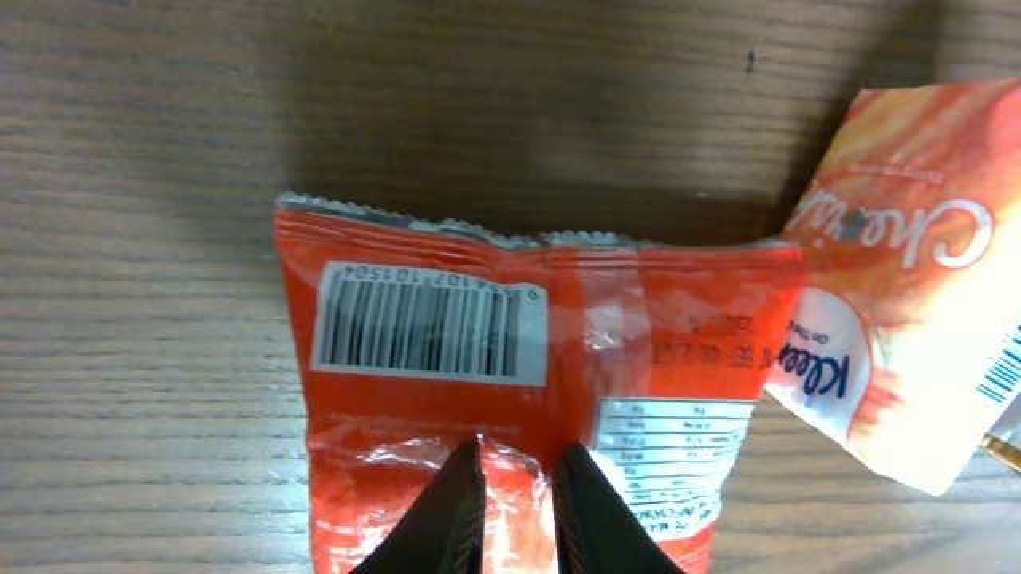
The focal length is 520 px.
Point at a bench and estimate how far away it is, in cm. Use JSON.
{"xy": [144, 129], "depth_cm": 10.1}
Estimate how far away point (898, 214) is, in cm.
10.1
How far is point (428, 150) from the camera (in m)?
0.112
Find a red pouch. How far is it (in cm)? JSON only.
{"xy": [477, 367], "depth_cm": 9.3}
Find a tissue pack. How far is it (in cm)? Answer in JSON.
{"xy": [910, 303], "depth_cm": 9.4}
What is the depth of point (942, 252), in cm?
9.2
